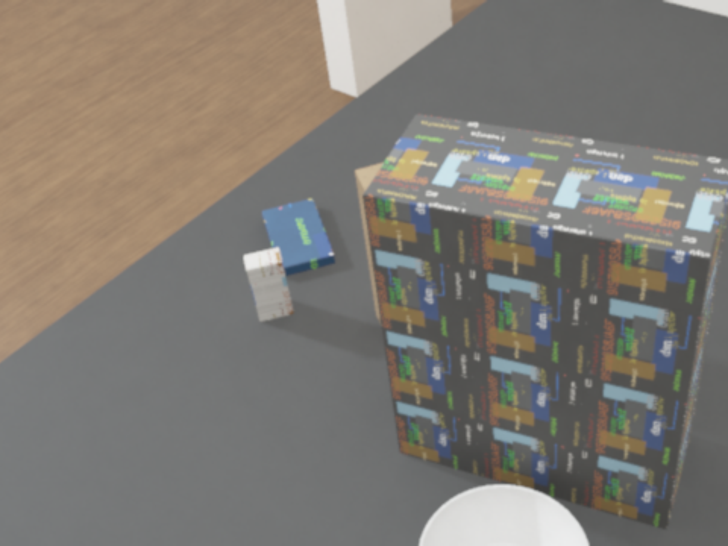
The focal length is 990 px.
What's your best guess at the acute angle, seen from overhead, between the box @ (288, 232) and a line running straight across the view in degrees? 75
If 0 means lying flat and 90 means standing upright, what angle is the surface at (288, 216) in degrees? 0
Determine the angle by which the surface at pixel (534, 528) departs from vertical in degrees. 44
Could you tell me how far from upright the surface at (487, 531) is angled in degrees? 47
